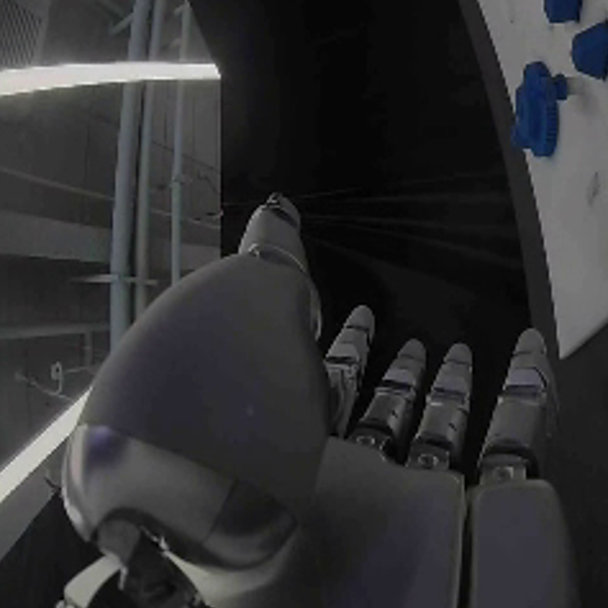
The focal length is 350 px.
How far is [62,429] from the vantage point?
1.355 metres

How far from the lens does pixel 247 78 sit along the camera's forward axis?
163.1 cm

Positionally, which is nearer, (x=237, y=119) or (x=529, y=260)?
(x=529, y=260)

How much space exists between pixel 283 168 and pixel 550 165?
4.445 feet

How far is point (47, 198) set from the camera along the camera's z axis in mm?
1868

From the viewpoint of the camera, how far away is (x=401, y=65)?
3.949 ft

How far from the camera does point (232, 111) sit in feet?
5.461

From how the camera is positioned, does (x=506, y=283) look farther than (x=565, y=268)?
Yes

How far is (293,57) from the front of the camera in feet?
4.844

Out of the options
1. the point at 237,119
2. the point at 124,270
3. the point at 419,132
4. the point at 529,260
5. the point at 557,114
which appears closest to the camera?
the point at 557,114

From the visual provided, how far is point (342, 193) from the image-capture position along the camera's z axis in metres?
1.322

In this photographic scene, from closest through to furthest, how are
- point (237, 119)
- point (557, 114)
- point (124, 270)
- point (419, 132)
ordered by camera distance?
1. point (557, 114)
2. point (419, 132)
3. point (237, 119)
4. point (124, 270)

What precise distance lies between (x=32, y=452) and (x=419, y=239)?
5.865 feet

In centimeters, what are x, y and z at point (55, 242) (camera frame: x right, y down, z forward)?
(-155.8, -26.0, 180.0)

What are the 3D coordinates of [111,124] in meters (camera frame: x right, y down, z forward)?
(-1.476, -1.067, 2.215)

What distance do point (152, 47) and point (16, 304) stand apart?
5.624ft

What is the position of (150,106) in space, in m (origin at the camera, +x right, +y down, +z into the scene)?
(-1.086, -1.095, 2.093)

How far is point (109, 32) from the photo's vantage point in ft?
6.899

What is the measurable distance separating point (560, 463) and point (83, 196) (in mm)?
2672

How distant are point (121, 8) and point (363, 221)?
2.517 metres

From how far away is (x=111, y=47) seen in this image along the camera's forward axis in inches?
84.26

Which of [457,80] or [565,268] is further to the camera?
[457,80]

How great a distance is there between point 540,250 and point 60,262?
2.510 metres
